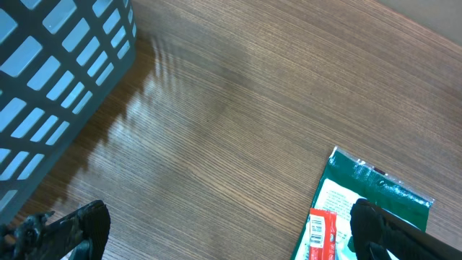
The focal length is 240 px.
measured fingertip distance to the green package ... 25.3 cm
